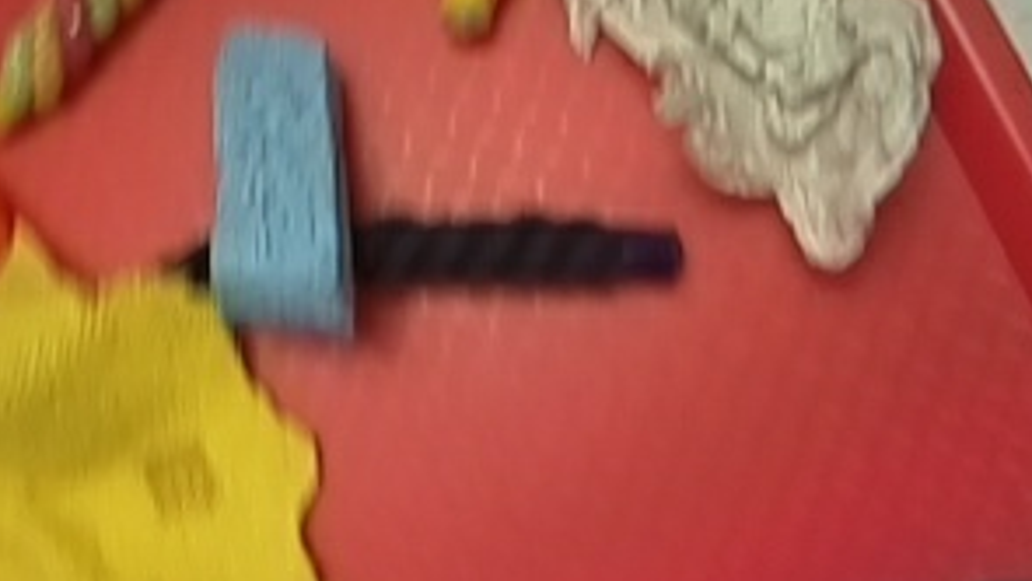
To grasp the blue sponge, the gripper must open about three centimetres.
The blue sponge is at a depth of twenty-four centimetres.
